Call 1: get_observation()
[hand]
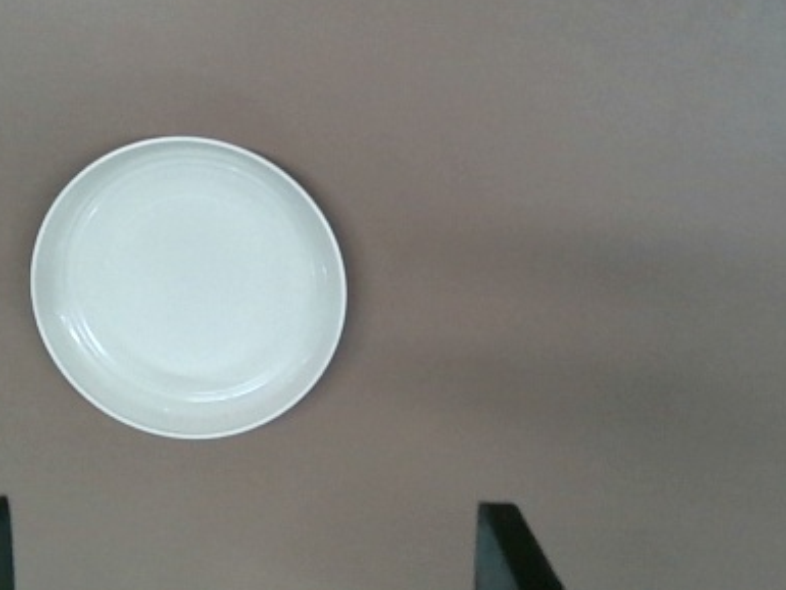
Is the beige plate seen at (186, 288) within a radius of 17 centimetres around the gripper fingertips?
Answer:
Nope
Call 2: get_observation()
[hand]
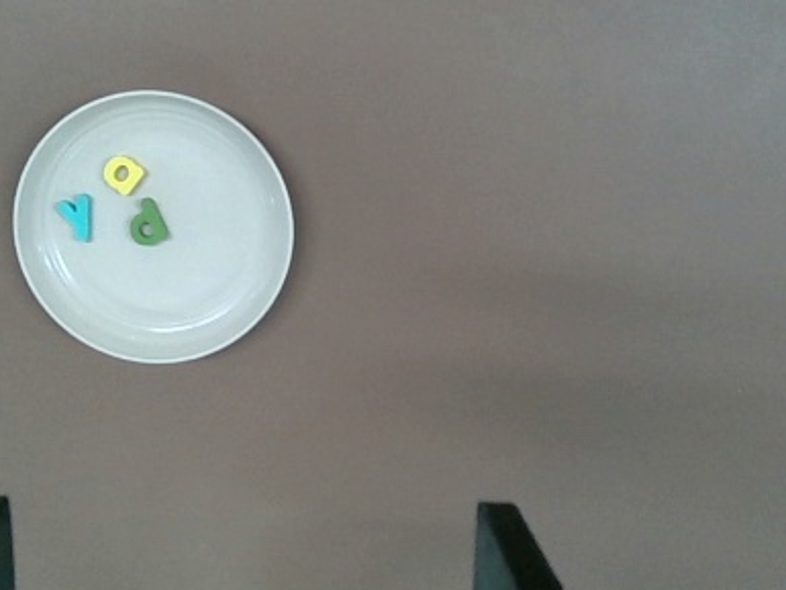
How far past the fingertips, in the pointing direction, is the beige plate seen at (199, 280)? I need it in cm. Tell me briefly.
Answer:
43 centimetres forward.
